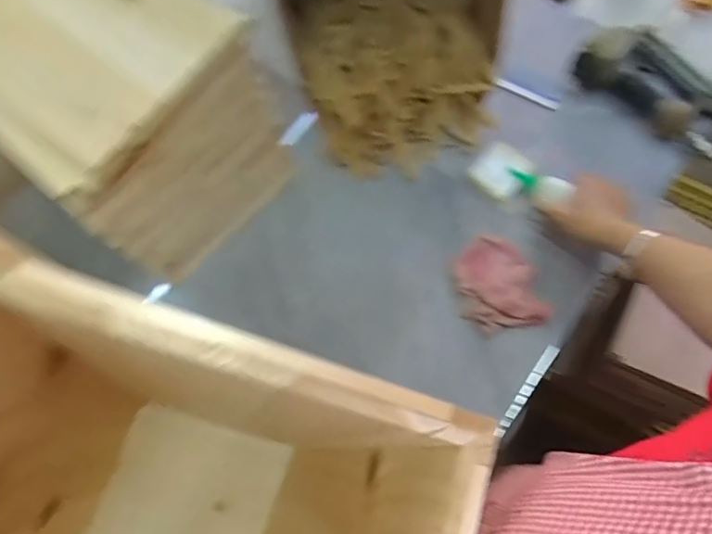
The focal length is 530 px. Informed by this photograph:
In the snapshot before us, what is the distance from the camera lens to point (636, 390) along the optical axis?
77.2 cm

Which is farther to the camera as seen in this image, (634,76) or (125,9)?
(634,76)

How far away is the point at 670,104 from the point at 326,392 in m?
0.77

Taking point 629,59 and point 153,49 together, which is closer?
point 153,49

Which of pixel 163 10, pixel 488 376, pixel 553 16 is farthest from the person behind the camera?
pixel 553 16

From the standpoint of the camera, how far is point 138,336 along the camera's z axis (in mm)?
246

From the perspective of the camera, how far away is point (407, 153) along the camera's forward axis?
31.57 inches

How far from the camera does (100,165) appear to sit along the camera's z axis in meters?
0.54

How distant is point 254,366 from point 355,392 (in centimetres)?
5.0

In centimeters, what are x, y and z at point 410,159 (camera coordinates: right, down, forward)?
(8.4, -16.1, 80.0)

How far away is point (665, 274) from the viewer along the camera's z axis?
46.9 centimetres

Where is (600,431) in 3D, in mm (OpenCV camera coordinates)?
(531, 357, 1092)

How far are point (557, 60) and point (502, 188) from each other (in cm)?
32.2

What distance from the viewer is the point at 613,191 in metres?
0.69

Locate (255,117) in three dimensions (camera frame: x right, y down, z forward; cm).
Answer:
(-12.8, -19.4, 71.7)

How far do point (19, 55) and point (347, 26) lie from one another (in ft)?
1.29

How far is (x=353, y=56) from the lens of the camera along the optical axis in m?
0.74

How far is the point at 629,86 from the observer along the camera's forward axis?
789 mm

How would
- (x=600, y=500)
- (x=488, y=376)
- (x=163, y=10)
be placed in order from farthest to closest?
1. (x=488, y=376)
2. (x=163, y=10)
3. (x=600, y=500)

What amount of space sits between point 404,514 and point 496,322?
0.43 metres

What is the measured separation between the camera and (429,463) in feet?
0.96

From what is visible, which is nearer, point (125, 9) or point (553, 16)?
point (125, 9)

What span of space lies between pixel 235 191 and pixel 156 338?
0.51 metres
